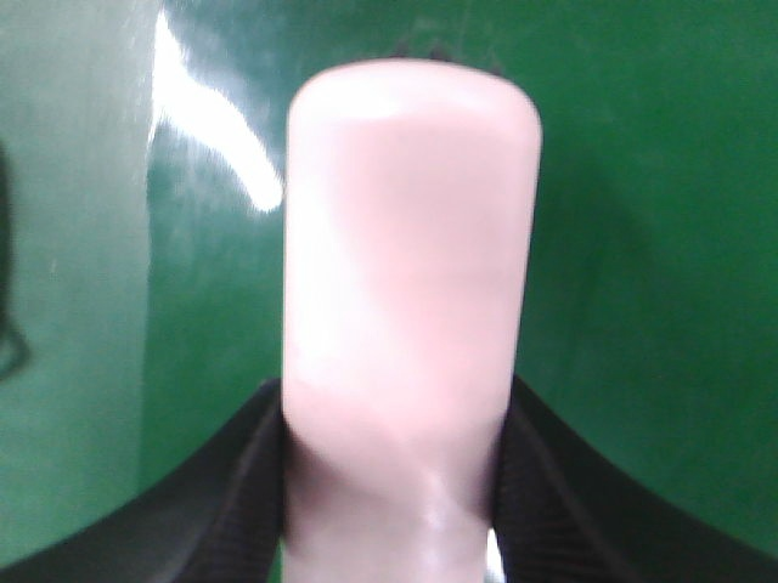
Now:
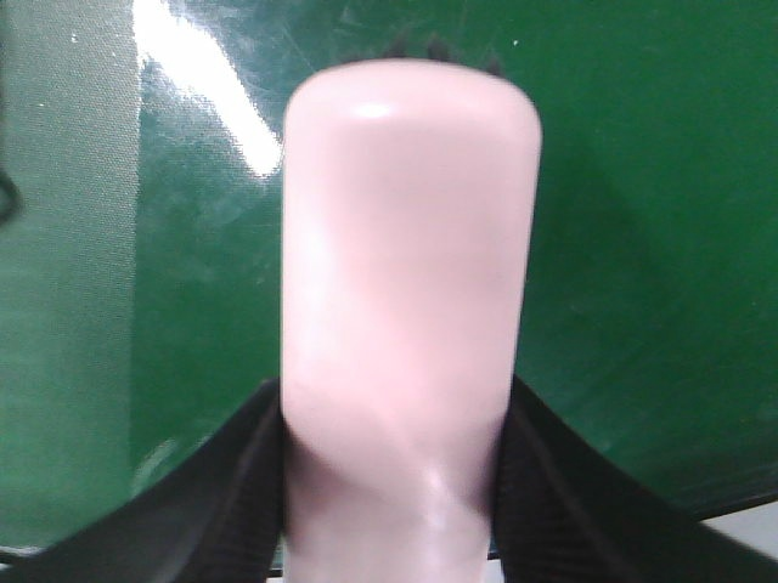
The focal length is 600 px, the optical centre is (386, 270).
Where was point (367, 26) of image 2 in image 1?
hidden
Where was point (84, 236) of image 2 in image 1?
[92, 386]
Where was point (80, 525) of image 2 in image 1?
out of view
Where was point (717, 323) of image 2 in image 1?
[724, 474]
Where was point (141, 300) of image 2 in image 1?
[147, 448]
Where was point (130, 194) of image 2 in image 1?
[138, 347]
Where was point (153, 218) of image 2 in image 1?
[161, 369]
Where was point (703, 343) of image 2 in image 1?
[710, 492]
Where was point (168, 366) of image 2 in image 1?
hidden
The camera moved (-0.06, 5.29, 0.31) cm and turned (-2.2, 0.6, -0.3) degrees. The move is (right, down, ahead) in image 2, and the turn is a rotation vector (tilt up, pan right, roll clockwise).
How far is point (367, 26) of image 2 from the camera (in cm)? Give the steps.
Same point in image 1: hidden, so can't triangulate
Depth by eye ≈ 23.0 cm
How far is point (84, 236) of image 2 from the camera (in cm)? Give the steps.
Same point in image 1: (92, 386)
Lens distortion: small
With the camera's turn undone = (92, 386) rotated by (2.2, -0.6, 0.3) degrees = (86, 361)
Disparity in y = 361 - 236 = 125 px
Pixels from centre = 361 - 270 = 91 px
Depth = (focal length × move down - pixels from centre × move ahead) / disparity = (600 × 5.29 - 91 × 0.31) / 125 = (3174 - 28.21) / 125 = 3145.79 / 125 = 25.2 cm
